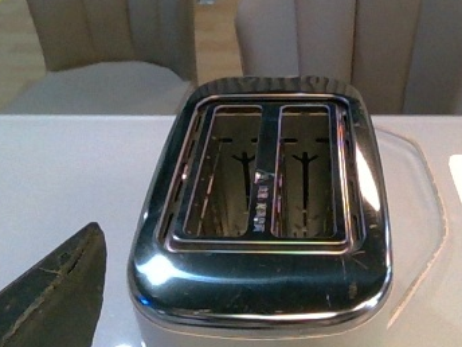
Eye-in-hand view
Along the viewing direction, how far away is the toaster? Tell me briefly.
11.6 inches or so.
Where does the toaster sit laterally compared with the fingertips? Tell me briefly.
Close to 0.7 inches to the left.
